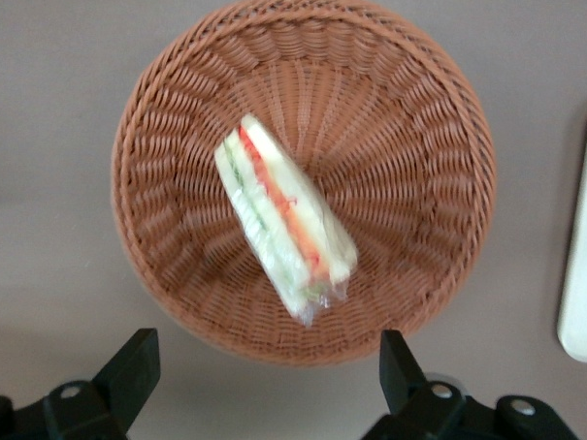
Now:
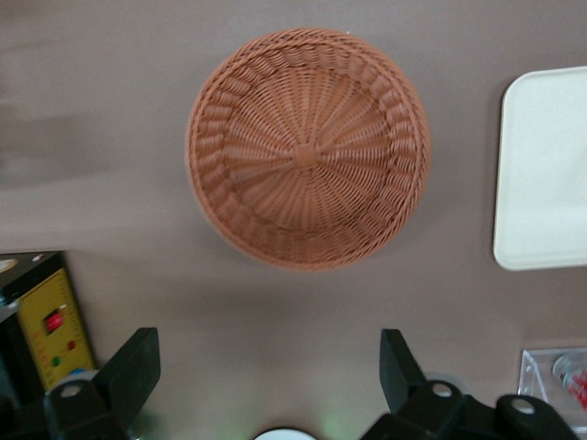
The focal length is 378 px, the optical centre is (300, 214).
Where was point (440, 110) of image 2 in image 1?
[501, 136]
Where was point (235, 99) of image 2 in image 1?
[195, 104]
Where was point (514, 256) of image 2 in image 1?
out of view
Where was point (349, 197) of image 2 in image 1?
[364, 257]
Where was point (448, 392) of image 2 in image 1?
on the gripper
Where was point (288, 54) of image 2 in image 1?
[281, 37]
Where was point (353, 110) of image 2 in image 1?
[375, 130]
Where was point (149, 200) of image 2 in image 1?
[65, 248]
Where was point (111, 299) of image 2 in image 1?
[3, 390]
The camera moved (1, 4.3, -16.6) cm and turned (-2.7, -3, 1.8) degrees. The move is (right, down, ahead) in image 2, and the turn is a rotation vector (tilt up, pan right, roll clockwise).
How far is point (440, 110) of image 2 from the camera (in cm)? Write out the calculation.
Same point in image 1: (501, 136)
Lens distortion: small
Corrected for the turn = (501, 136) rotated by (2.7, 3, -1.8) degrees = (527, 108)
Parallax in x = 527 − 440 = 87 px
Pixels from centre = 527 − 300 = 227 px
Depth = (focal length × move right − pixels from centre × move ahead) / parallax = (378 × 1 − 227 × (-16.6)) / 87 = (378 − (-3768.2)) / 87 = 4146.2 / 87 = 47.7 cm
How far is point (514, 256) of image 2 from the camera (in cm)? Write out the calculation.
Same point in image 1: out of view, so can't triangulate
Estimated depth ≈ 53.4 cm
